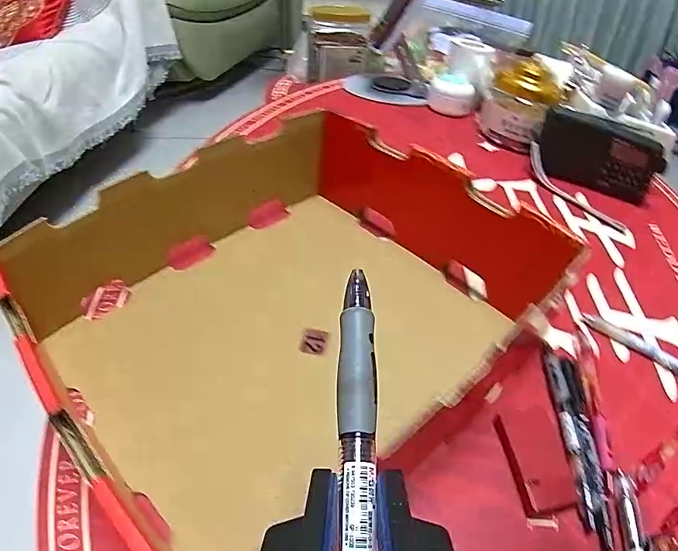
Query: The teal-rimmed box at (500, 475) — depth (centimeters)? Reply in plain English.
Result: I can't tell, because I don't see any teal-rimmed box.
Query: Find the open cardboard box and give the pixel.
Result: (180, 332)
Query: Locate a gel pen with one point.
Result: (358, 394)
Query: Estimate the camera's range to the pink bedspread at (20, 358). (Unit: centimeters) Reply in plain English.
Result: I'd need a view that shows the pink bedspread, and this one doesn't.
Query: does pixel (465, 525) sit further than 50 cm away from the lens
Result: No.
Query: From this vantage point, how far off is pixel (622, 74) (centimeters)? Reply in plain English.
Result: Close to 45.5 cm.
